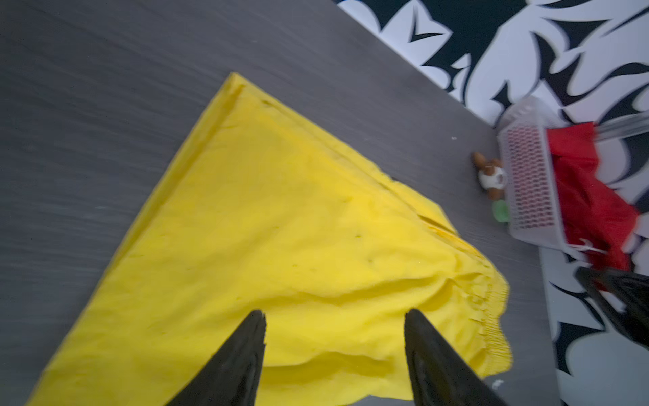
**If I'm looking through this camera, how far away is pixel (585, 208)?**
Maybe 49.8 cm.

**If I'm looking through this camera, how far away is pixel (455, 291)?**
Maybe 38.8 cm.

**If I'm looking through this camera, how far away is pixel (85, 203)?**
Maybe 19.0 cm.

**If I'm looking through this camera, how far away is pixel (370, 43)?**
Maybe 42.6 cm.

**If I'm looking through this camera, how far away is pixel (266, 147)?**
Maybe 27.3 cm.

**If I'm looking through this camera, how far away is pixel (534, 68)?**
Maybe 50.4 cm.

